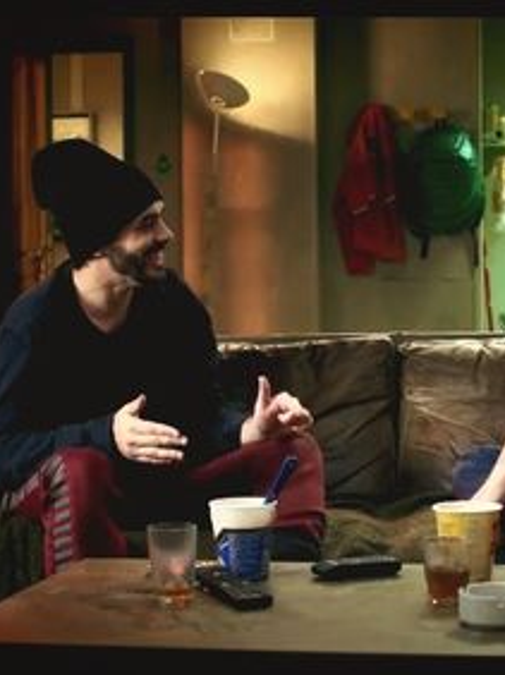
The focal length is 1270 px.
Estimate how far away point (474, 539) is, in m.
2.039
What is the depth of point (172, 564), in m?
2.008
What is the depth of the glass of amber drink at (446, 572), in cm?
192.1
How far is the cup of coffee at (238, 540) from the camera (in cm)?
206.5
